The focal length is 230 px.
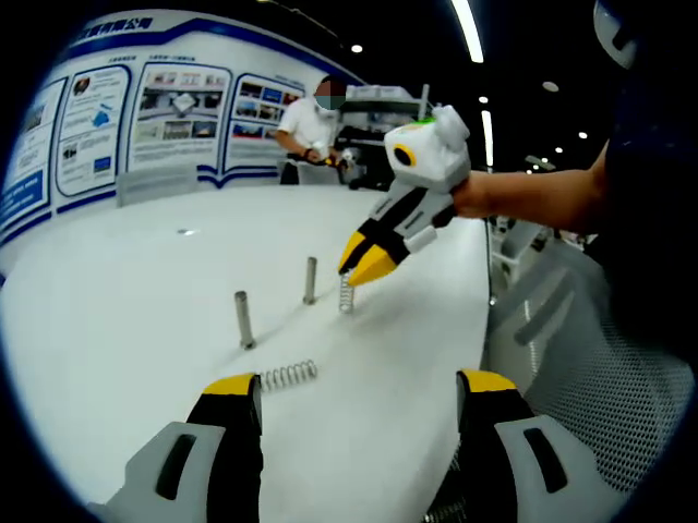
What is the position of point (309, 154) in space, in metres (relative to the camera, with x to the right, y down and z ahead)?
(-0.311, -0.783, 1.433)

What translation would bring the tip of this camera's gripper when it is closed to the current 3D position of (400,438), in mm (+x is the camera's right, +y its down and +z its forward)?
(32, 71, 22)

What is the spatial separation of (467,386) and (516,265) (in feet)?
3.416

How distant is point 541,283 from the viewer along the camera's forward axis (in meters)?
0.254

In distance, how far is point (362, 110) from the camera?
2.435m

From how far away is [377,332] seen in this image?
25.2 cm

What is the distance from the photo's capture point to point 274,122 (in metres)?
2.132

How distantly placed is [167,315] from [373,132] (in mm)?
2515

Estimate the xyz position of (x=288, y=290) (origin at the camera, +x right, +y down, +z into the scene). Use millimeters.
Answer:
(-88, 30, 300)

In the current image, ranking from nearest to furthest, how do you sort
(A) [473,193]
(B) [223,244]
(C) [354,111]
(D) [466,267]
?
(A) [473,193] < (B) [223,244] < (D) [466,267] < (C) [354,111]

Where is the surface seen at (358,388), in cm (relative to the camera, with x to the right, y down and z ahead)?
(0.3, 10.4, 18.0)

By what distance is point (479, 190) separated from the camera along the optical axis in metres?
0.216

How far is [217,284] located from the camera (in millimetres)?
276

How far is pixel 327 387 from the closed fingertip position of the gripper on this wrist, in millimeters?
78

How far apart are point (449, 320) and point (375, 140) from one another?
7.819 feet

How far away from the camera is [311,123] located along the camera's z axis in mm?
1385

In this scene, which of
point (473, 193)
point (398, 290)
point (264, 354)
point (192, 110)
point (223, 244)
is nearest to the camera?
point (264, 354)

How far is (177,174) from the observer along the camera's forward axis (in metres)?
0.764

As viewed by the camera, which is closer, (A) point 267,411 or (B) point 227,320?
(A) point 267,411

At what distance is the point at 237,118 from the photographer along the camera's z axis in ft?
5.750

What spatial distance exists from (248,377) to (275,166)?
2.791 metres

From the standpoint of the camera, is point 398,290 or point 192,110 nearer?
point 398,290

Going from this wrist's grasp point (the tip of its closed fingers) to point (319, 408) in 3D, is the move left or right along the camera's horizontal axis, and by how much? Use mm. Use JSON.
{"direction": "left", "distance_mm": 31}

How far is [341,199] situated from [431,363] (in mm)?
970

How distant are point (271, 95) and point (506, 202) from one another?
8.927 feet

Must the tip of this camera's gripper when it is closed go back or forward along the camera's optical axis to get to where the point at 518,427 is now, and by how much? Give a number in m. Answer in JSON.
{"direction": "back", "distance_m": 0.066}

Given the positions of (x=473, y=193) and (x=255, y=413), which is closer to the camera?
(x=255, y=413)
